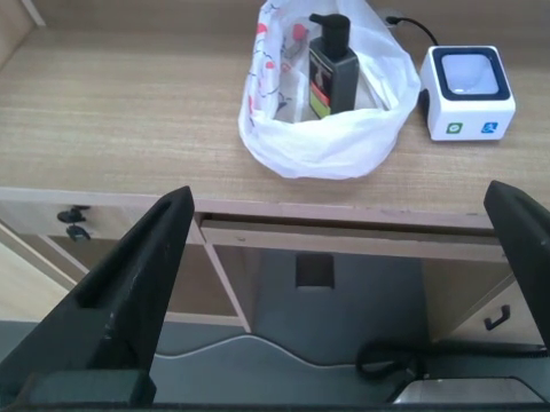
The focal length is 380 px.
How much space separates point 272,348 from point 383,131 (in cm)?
79.5

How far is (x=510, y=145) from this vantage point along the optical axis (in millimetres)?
462

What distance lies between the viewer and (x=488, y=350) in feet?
3.189

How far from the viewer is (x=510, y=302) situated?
674mm

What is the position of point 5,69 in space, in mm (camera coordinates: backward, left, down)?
(-578, 393, -200)

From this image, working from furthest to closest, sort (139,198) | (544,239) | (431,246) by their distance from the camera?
(431,246) > (139,198) > (544,239)

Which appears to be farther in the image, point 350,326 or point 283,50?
point 350,326

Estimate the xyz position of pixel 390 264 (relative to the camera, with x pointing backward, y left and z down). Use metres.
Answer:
(-1.147, -0.361, 0.185)

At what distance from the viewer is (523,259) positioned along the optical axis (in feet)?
0.341

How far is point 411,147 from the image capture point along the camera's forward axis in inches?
18.28

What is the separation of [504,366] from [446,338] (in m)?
0.206

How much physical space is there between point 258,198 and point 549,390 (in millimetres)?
1006

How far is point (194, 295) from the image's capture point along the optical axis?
3.196 feet

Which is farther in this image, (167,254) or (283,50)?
(283,50)

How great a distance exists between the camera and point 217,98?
0.526 metres

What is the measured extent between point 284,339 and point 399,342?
1.032 ft

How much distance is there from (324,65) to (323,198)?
0.493ft

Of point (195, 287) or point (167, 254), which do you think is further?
point (195, 287)

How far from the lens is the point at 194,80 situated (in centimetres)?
55.0

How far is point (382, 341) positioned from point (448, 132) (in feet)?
2.389

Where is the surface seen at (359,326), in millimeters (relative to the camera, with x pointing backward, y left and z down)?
(-1033, -237, 340)

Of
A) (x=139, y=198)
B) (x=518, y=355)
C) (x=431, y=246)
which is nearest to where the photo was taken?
(x=139, y=198)

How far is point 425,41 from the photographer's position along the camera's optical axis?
0.592m
